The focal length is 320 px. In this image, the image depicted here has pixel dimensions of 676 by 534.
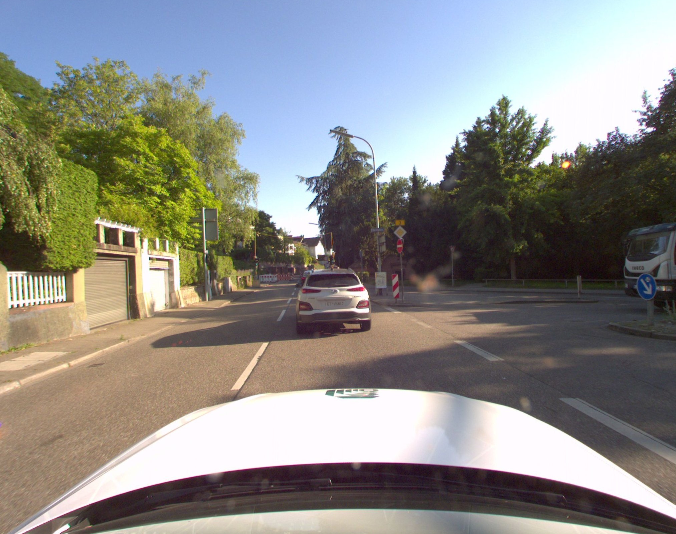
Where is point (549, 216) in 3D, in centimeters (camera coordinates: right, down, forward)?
(1473, -347, 2203)

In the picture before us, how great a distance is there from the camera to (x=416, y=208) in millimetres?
28683

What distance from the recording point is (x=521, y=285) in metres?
22.2

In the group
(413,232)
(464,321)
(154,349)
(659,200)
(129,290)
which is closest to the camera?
(154,349)

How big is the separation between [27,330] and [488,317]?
11727 mm

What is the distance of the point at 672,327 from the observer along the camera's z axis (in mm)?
6832

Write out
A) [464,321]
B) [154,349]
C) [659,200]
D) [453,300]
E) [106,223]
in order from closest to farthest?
1. [154,349]
2. [464,321]
3. [106,223]
4. [453,300]
5. [659,200]

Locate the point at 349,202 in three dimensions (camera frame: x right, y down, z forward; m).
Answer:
(1.94, -10.05, 50.99)

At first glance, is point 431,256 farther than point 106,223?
Yes

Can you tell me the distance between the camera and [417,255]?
28.4 metres

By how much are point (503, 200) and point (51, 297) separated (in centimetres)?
2554

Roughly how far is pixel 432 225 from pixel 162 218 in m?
19.3

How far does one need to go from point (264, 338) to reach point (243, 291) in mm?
22930

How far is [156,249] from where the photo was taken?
14.3 meters

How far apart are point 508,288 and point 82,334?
76.4ft

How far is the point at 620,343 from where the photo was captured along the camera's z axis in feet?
19.9

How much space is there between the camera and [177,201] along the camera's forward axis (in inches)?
816

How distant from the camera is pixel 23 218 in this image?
729 centimetres

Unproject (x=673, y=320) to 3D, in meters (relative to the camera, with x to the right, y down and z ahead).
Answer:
(8.21, 1.30, 7.67)

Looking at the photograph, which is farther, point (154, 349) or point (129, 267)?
point (129, 267)

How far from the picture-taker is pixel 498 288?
879 inches

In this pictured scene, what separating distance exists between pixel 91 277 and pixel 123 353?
5.05m
